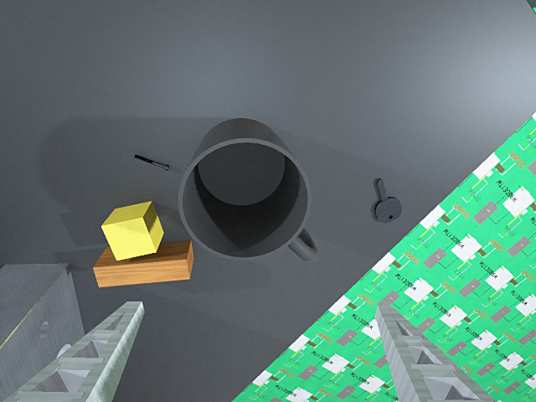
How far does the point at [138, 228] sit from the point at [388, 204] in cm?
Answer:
around 21.0 cm
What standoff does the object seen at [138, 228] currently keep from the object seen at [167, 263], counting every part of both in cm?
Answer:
around 0.4 cm
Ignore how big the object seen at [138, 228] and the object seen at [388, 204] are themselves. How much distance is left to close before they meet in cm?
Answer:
around 18.8 cm
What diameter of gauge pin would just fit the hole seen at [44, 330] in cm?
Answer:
around 1.2 cm
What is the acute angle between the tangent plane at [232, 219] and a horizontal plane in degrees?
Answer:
around 88°
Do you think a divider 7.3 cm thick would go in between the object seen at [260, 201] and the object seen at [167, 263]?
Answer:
no
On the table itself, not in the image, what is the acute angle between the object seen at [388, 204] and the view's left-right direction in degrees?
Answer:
around 67°
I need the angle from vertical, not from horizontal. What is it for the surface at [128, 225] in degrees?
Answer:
around 89°
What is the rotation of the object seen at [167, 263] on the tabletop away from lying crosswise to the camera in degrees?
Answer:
around 2°
